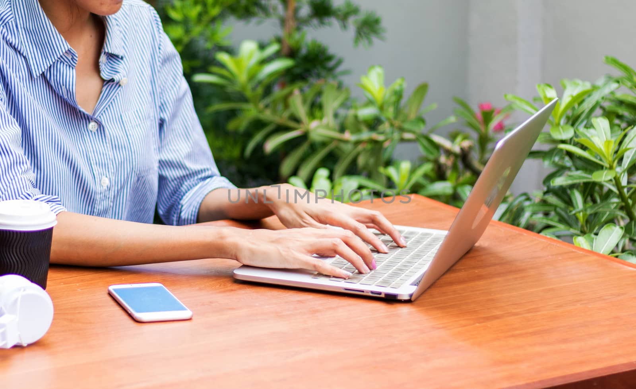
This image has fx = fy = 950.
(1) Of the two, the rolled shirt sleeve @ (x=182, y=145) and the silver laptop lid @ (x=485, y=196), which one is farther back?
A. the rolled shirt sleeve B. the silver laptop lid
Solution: A
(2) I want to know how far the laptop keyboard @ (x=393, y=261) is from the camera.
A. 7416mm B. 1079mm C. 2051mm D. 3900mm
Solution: B
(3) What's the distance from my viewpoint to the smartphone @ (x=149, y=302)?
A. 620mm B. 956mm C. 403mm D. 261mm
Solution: B
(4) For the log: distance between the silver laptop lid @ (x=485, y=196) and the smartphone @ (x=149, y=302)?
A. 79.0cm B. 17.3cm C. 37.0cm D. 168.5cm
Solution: C
